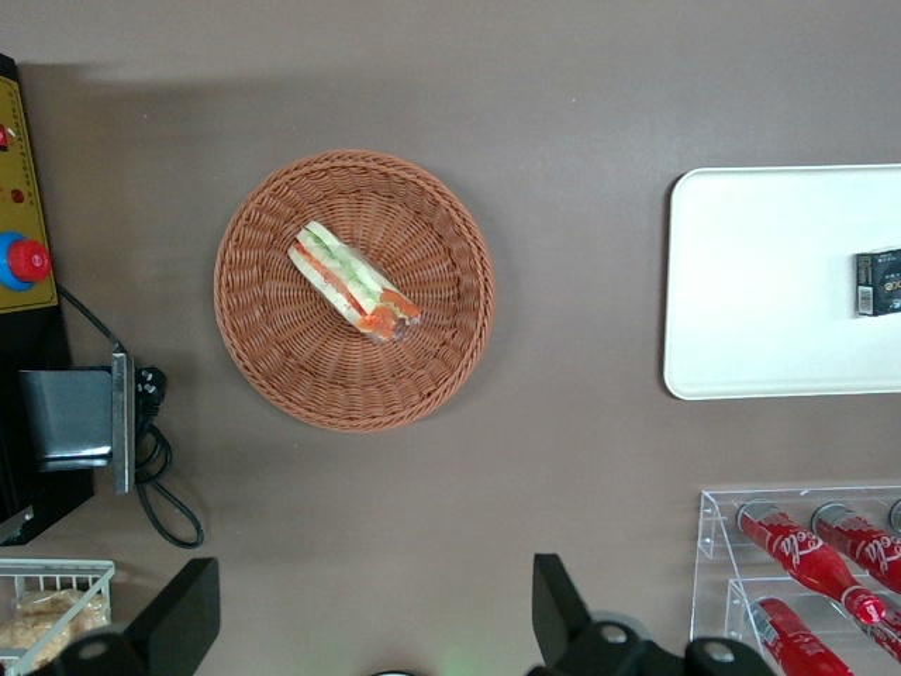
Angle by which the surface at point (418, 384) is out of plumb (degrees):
40 degrees
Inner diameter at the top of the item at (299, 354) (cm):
27 cm
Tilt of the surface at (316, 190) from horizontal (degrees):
53 degrees
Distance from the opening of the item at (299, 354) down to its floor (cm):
4 cm
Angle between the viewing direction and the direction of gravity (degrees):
10 degrees
